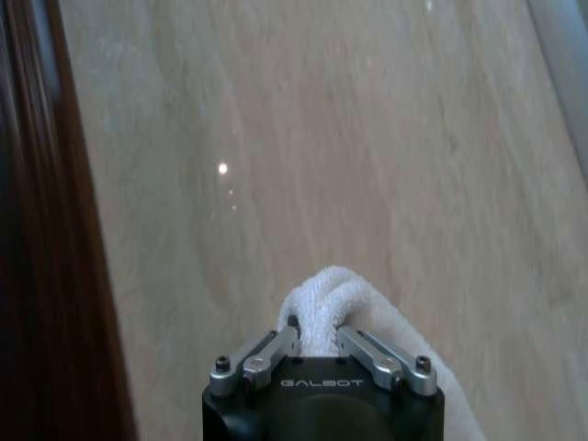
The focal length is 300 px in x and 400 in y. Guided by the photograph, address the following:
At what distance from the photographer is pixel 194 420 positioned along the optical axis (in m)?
0.28

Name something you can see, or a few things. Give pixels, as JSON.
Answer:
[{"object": "towel", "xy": [342, 292]}]

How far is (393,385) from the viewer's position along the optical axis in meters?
0.12

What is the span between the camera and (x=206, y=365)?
0.939 feet

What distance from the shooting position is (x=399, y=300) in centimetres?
31.1
